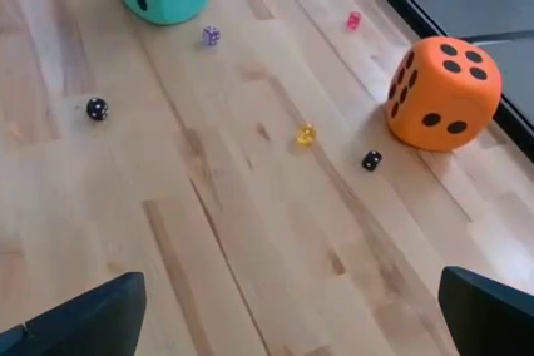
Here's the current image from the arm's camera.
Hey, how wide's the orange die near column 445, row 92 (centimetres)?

10.0 centimetres

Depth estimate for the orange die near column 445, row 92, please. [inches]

14.0 inches

